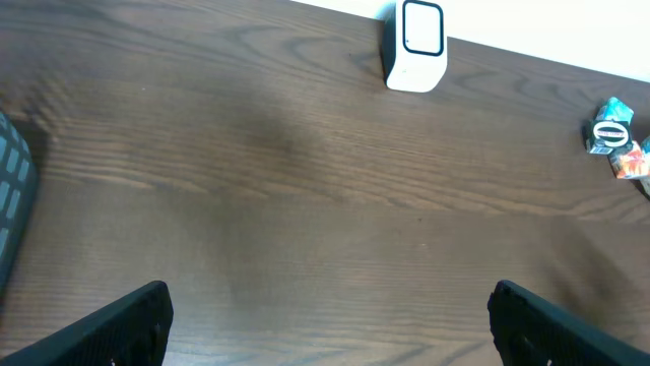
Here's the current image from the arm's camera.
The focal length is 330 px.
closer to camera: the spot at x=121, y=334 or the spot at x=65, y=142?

The spot at x=121, y=334.

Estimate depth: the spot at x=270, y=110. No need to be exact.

19 inches.

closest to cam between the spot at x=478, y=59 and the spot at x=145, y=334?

The spot at x=145, y=334.

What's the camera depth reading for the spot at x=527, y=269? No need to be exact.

19 inches.

